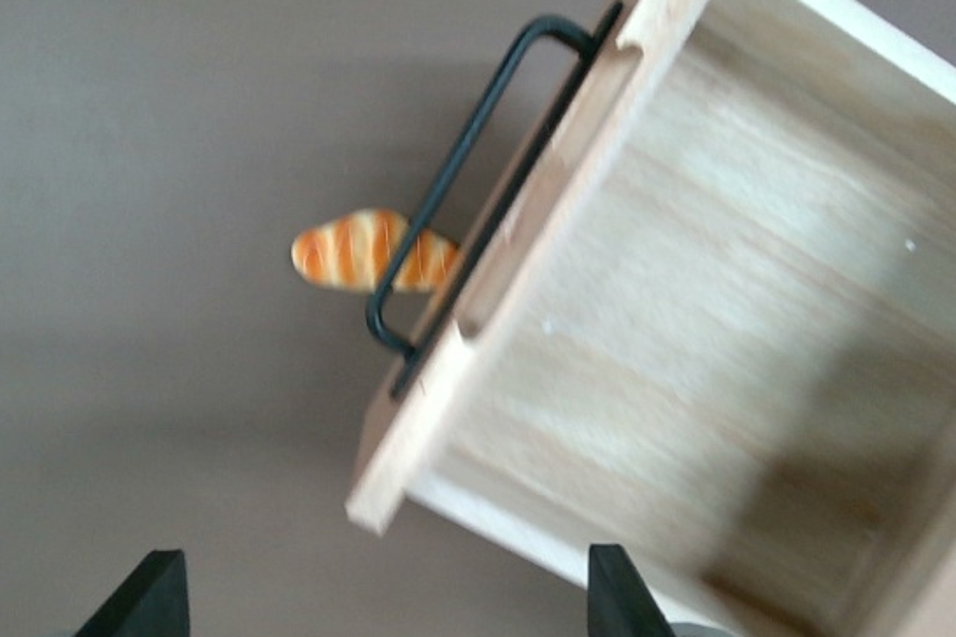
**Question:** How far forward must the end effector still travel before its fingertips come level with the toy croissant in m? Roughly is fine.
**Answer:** 0.37 metres.

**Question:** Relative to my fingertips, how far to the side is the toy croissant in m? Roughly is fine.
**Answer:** Left: 0.05 metres.

